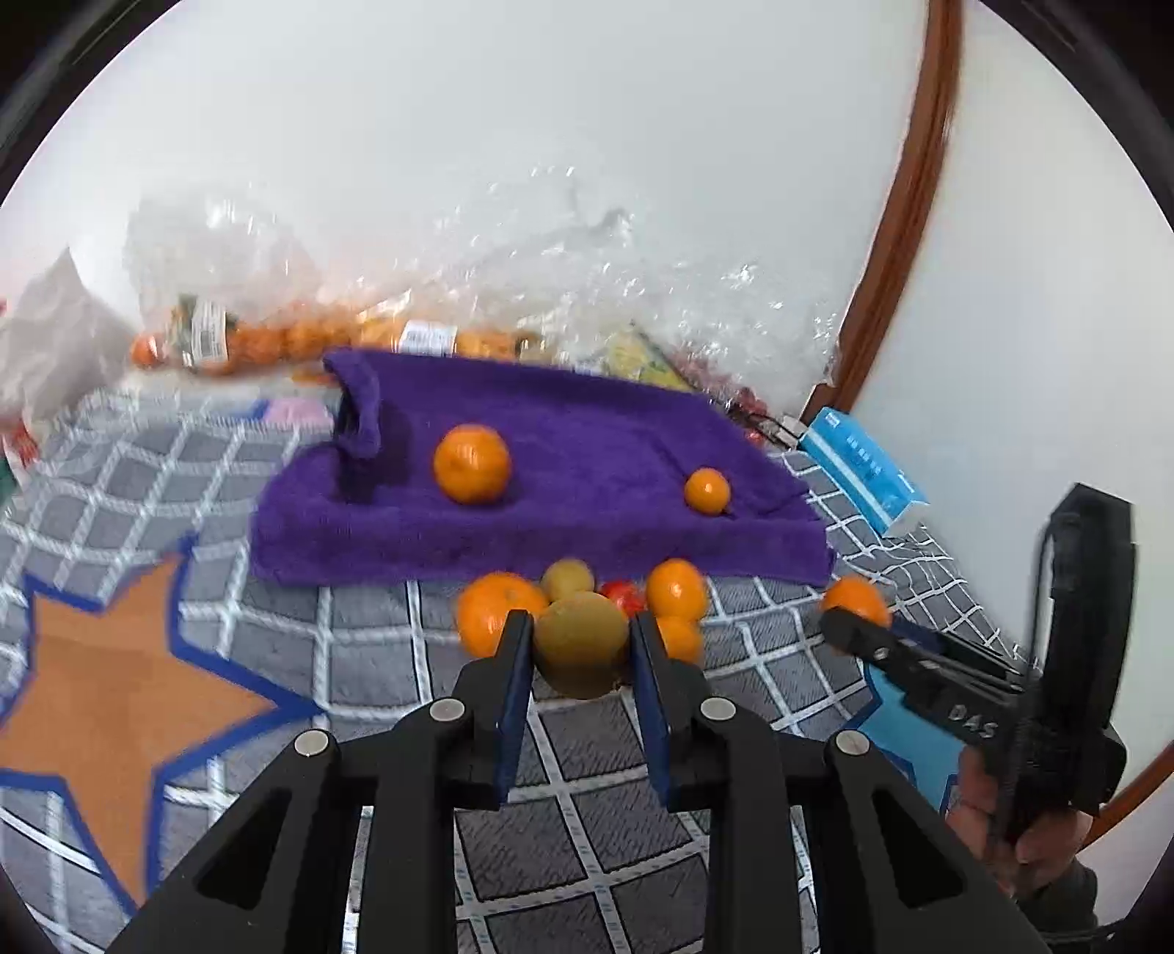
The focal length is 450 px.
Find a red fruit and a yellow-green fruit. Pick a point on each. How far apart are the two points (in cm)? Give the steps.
Red fruit: pixel (625, 591), depth ≈ 21.4 cm
Yellow-green fruit: pixel (580, 637), depth ≈ 10.2 cm
Offset across the image ≈ 2.4 cm
Depth offset = 21.4 - 10.2 = 11.2 cm
Total distance = √(offset across the image² + depth offset²) = √(2.4² + 11.2²) = 11.5 cm
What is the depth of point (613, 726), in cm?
17.1
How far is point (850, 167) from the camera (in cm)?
44.4
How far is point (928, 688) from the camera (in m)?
0.120
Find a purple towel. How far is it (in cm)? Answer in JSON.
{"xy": [605, 455], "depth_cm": 34.7}
